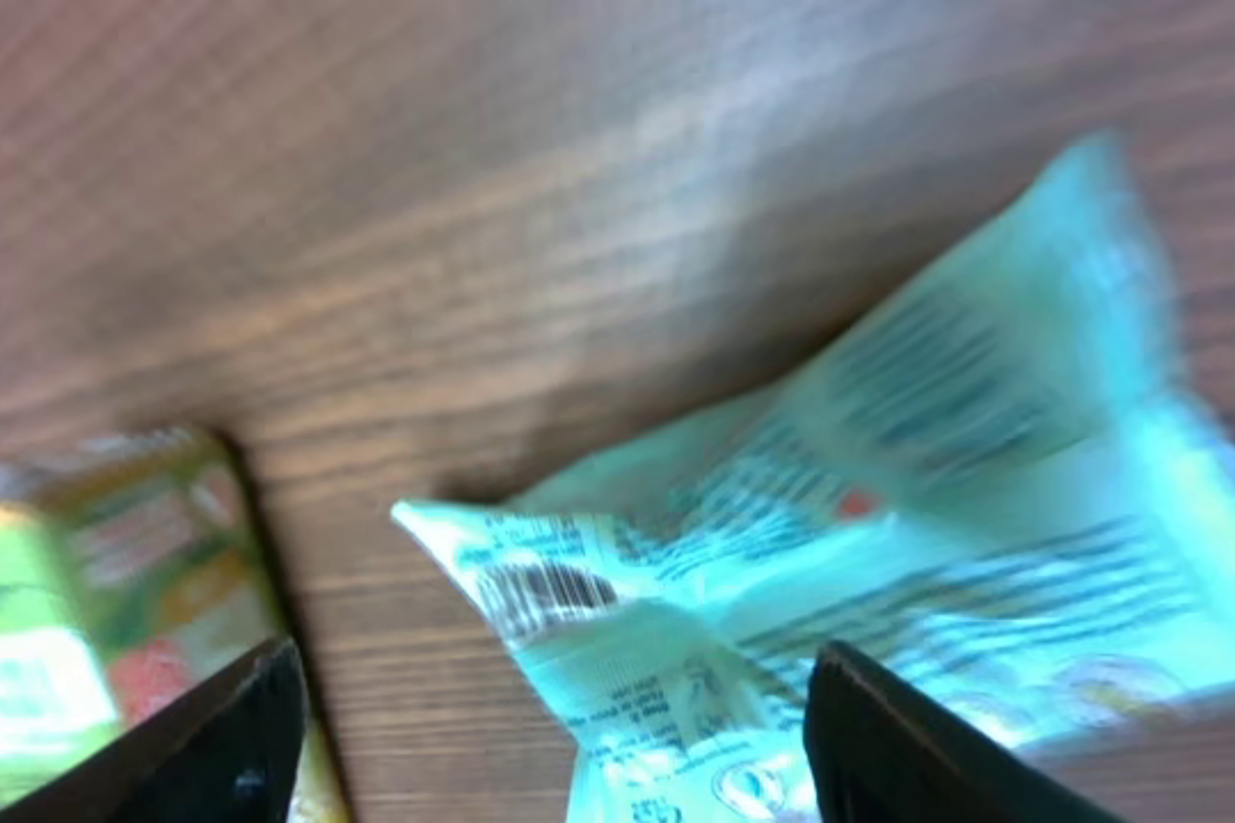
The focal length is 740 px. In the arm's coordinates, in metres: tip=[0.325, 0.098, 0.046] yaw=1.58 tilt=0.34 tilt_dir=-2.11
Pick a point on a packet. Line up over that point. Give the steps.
Packet: at (973, 504)
Going straight down, the gripper lands at: (605, 573)
Error right in the image ≈ 0.052 m
Error up in the image ≈ 0.019 m
Image right, in the arm's axes = (cos(yaw), sin(yaw)) = (cos(1.58), sin(1.58)) = (-0.009, 1.000)
Image up, in the arm's axes = (-sin(yaw), cos(yaw)) = (-1.000, -0.009)
Move = error right * image right + error up * image up = 0.052 * (-0.009, 1.000) + 0.019 * (-1.000, -0.009) = (-0.019, 0.052) m
Target = tip + move = (0.325, 0.098) + (-0.019, 0.052) = (0.306, 0.150) m
Distance to move = sqrt((-0.019)^2 + 0.052^2) = 0.055 m
Lined up before the move (within 0.02 m)? 0.055 >= 0.02, so no
